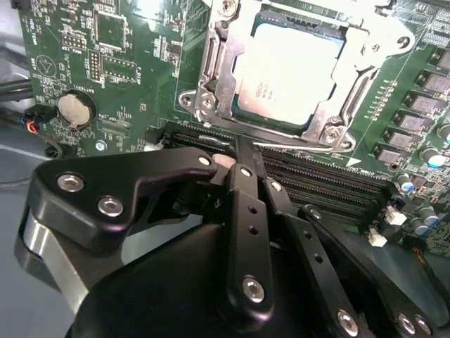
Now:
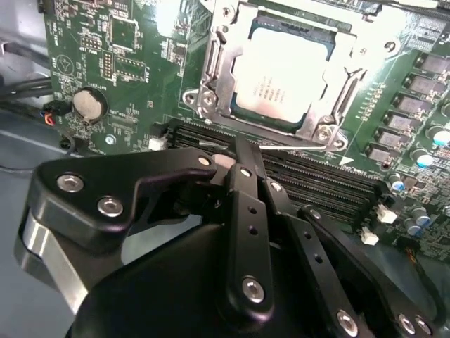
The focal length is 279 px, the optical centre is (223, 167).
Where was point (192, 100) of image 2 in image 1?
[189, 102]
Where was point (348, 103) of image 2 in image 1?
[358, 103]
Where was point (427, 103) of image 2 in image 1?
[441, 101]
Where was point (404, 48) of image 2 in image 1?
[418, 44]
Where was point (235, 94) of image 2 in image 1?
[236, 95]
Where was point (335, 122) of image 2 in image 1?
[343, 123]
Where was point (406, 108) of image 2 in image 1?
[419, 108]
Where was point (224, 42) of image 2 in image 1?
[224, 40]
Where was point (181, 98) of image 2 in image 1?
[176, 101]
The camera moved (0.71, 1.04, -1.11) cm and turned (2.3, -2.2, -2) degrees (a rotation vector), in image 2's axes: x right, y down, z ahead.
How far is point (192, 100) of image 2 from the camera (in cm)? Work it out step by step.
Match in image 1: (189, 102)
Lens distortion: small
With the camera's turn undone = (189, 102) rotated by (-2.3, 2.2, 2) degrees = (202, 113)
Disparity in y = 113 − 100 = 13 px
Pixels from centre = 113 − 167 = -54 px
Depth = (focal length × move down − pixels from centre × move ahead) / disparity = (279 × 1.04 − (-54) × (-1.11)) / 13 = (290.16 − 59.94) / 13 = 230.22 / 13 = 17.7 cm
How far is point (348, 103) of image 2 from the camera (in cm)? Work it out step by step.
Match in image 1: (358, 103)
Lens distortion: small
With the camera's turn undone = (358, 103) rotated by (-2.3, 2.2, 2) degrees = (372, 119)
Disparity in x = 372 − 348 = 24 px
Pixels from centre = 372 − 223 = 149 px
Depth = (focal length × move right − pixels from centre × move ahead) / disparity = (279 × 0.71 − 149 × (-1.11)) / 24 = (198.09 − (-165.39)) / 24 = 363.48 / 24 = 15.1 cm
